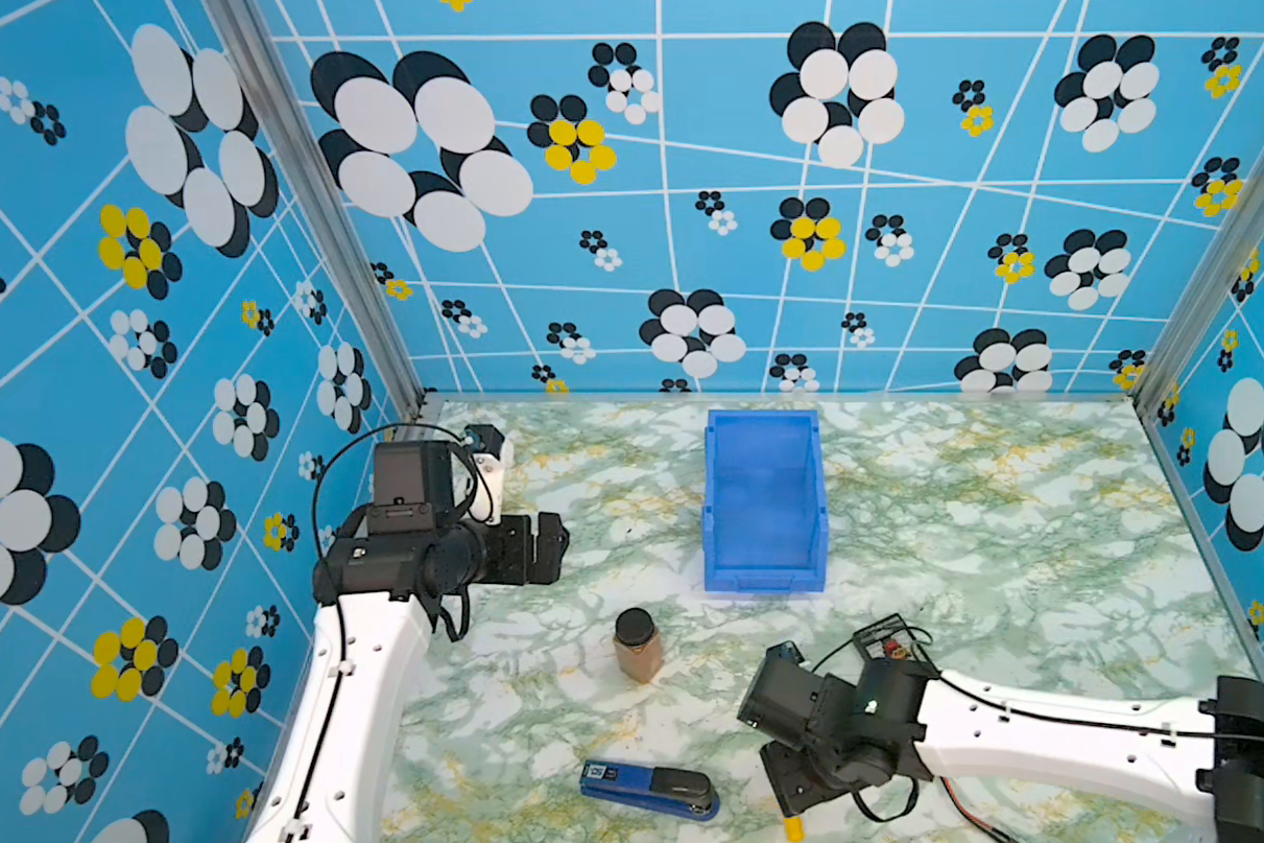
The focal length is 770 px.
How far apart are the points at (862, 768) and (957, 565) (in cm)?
52.4
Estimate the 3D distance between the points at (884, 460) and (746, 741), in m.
0.47
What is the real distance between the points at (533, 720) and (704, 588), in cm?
25.5
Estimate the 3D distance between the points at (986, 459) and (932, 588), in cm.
25.1
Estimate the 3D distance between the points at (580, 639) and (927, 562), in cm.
46.6
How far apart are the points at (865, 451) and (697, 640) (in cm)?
39.7
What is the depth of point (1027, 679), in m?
0.93
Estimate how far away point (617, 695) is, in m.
0.92
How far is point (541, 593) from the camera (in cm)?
100.5
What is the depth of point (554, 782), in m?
0.85
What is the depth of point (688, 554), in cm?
104.3
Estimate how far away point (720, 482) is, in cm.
110.9
